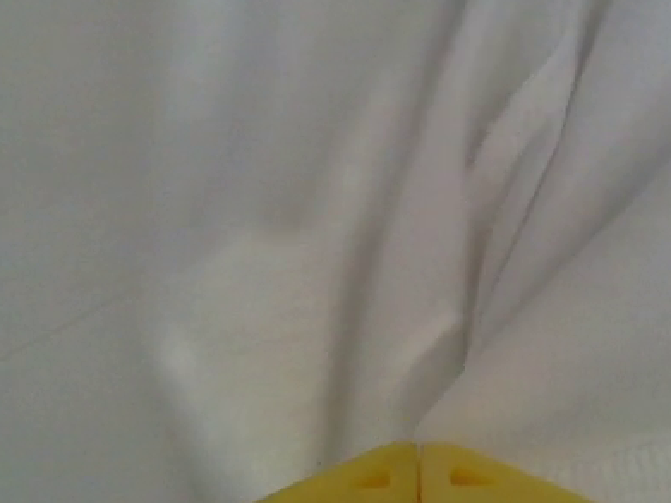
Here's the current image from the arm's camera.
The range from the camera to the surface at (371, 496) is 76 mm.
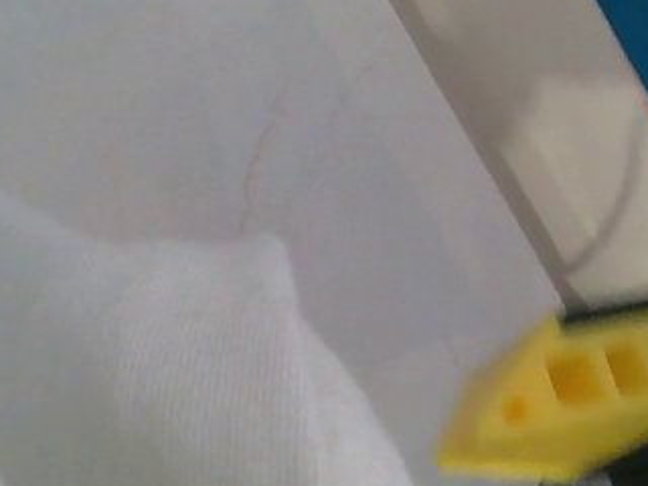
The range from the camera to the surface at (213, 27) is 501 mm.
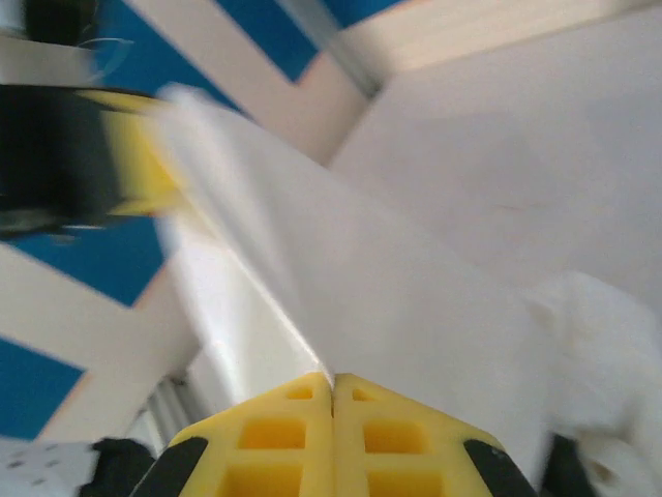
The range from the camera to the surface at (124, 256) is 686 mm.
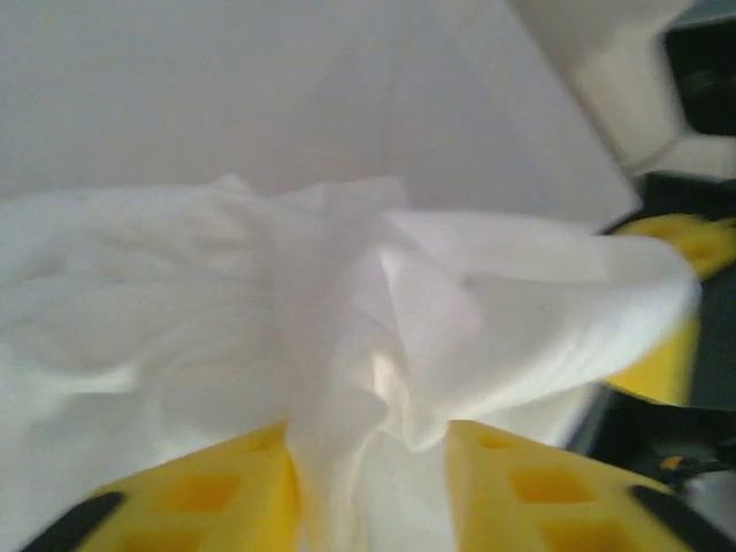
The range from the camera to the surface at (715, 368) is 132 mm.
